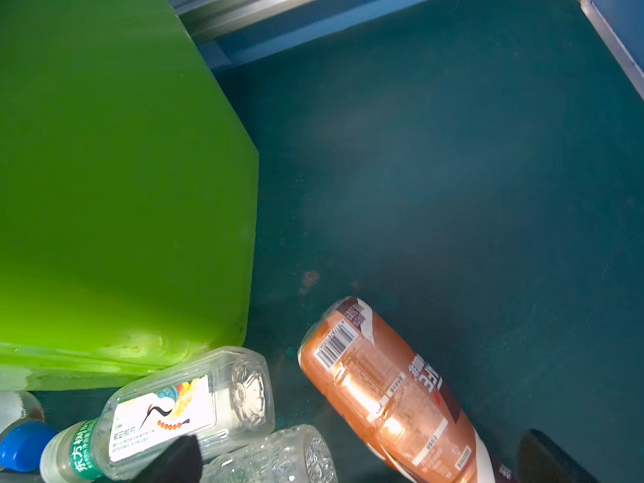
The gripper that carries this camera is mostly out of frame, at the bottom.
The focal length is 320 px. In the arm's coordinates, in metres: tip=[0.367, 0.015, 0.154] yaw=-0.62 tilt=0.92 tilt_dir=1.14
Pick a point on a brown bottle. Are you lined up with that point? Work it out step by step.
Brown bottle: at (396, 410)
Spot straight below the gripper: (383, 437)
Offset right in the image ≈ 0.008 m
Offset up in the image ≈ 0.012 m
Image right, in the arm's axes = (cos(yaw), sin(yaw)) = (cos(-0.62), sin(-0.62)) = (0.814, -0.581)
Image up, in the arm's axes = (-sin(yaw), cos(yaw)) = (0.581, 0.814)
Move = offset right × image right + offset up × image up = 0.008 × (0.814, -0.581) + 0.012 × (0.581, 0.814) = (0.013, 0.005) m
Goal = tip + move = (0.367, 0.015) + (0.013, 0.005) = (0.380, 0.020) m
Length of the move = √(0.013² + 0.005²) = 0.014 m
Lined up (within 0.02 m)? 0.014 < 0.02, so yes
